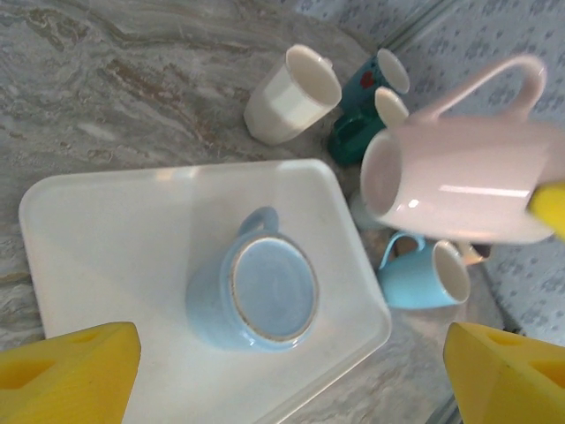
Q1. Give the vector from the gripper fingertips to the light blue mug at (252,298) in metres, in the camera frame with x right, y down, z forward.
A1. (-0.029, 0.032, 0.180)

